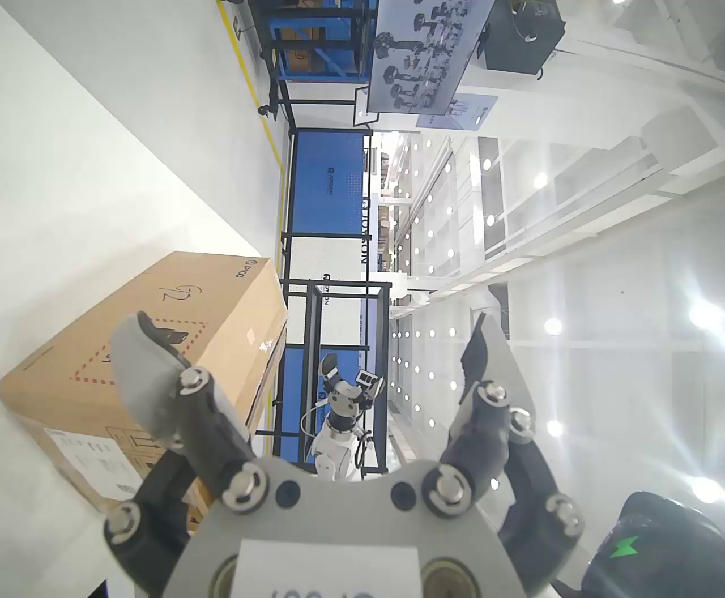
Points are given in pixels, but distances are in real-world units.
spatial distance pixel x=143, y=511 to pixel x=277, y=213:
11.2 feet
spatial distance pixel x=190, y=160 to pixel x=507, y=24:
9.8 feet
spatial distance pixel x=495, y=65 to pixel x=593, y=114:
4.7 feet
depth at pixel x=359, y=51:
7.0 feet
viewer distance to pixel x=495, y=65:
8.7 feet
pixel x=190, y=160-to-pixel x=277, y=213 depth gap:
5.5 feet
